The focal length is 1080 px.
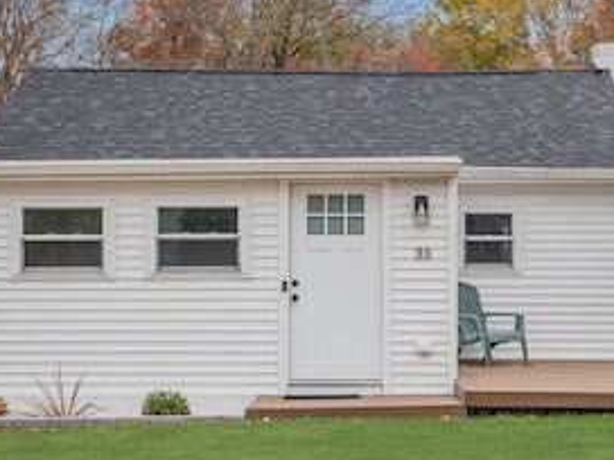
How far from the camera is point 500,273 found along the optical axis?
13903 mm

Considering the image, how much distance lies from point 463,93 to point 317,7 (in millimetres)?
15672

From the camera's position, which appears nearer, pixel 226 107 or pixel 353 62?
pixel 226 107

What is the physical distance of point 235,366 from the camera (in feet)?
38.0

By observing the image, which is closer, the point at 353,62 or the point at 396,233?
the point at 396,233

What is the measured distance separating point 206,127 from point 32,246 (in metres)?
3.19

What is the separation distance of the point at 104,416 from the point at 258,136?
4.27m

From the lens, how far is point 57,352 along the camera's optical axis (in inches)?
466

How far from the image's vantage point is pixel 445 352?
1121cm

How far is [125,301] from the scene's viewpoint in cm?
1177

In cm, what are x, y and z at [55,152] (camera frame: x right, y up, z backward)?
(-308, 95, -1333)

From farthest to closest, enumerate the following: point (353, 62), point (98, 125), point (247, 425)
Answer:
point (353, 62) → point (98, 125) → point (247, 425)

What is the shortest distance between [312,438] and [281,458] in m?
1.01

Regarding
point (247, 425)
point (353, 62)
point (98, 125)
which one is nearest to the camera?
point (247, 425)

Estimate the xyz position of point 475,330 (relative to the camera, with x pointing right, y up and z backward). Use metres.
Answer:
(1.99, -1.19, -12.71)

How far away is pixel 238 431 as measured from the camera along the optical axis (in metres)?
9.67

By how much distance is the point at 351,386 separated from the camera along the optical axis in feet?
37.3

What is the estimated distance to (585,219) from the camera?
1387 centimetres

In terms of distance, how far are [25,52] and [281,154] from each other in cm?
1715

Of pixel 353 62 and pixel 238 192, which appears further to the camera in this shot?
pixel 353 62

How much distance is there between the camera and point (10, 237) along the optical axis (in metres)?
11.9

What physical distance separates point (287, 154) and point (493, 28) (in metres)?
21.1

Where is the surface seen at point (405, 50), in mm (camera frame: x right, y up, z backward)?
(2896, 5273, -31896)
